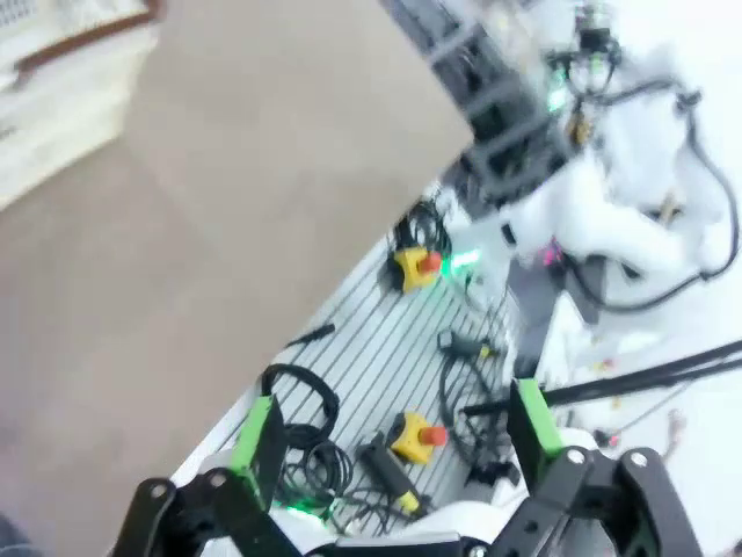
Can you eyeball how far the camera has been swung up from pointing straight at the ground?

about 44 deg

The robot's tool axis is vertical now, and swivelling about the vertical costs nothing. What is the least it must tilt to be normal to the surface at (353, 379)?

about 0 deg

